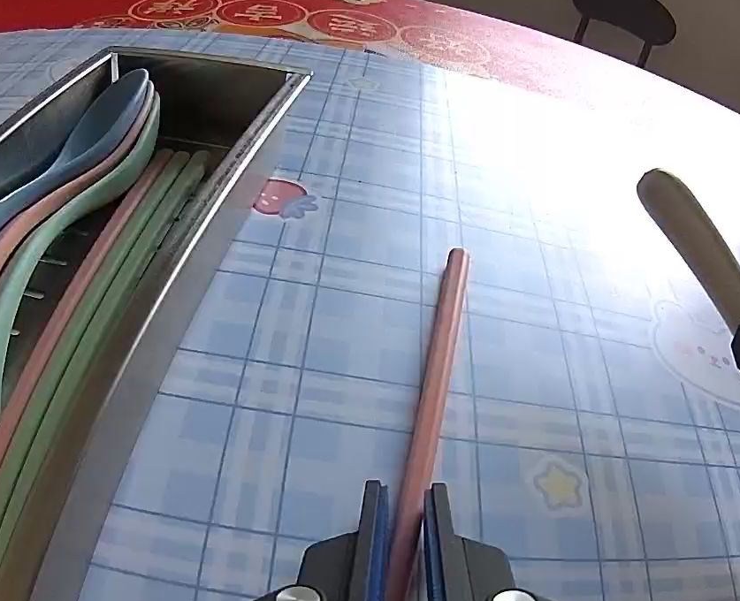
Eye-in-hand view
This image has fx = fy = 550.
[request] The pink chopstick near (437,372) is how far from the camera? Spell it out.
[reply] sixteen centimetres
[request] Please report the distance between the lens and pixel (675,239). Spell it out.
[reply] fifteen centimetres
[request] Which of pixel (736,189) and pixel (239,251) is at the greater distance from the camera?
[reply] pixel (736,189)
